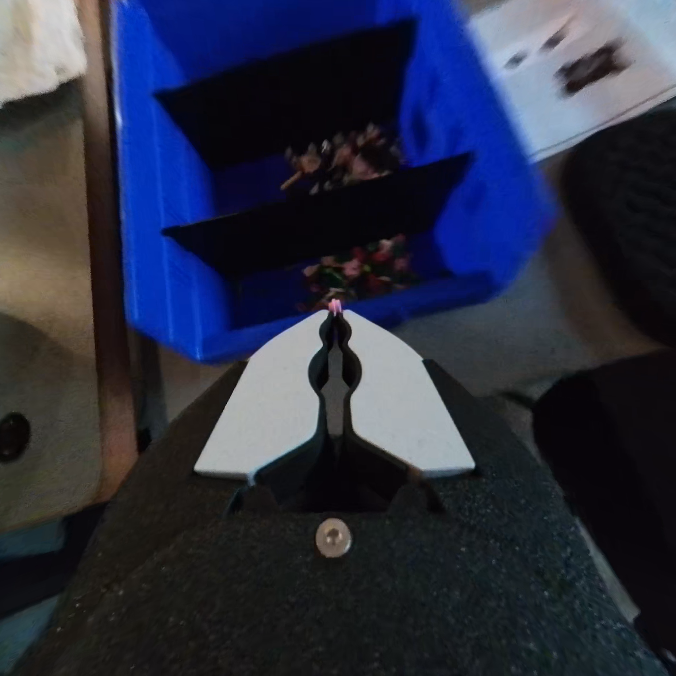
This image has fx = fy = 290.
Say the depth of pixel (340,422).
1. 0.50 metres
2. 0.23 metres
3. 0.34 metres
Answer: 2
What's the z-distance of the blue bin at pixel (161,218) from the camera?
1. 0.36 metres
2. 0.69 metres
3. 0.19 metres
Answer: 3
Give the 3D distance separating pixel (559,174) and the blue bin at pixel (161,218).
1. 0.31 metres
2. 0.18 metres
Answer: 1
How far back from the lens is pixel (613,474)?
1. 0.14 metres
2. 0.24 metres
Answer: 2
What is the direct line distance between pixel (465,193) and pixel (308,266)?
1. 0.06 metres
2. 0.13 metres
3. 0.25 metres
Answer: 2
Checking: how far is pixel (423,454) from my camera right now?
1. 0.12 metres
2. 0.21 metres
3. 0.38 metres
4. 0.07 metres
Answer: 4
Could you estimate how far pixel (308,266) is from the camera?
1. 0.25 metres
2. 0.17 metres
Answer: 1
